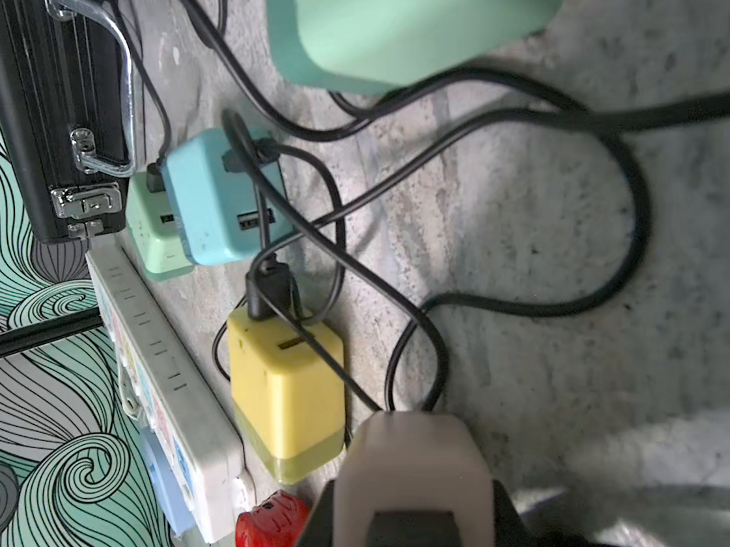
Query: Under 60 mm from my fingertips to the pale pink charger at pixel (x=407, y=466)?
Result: yep
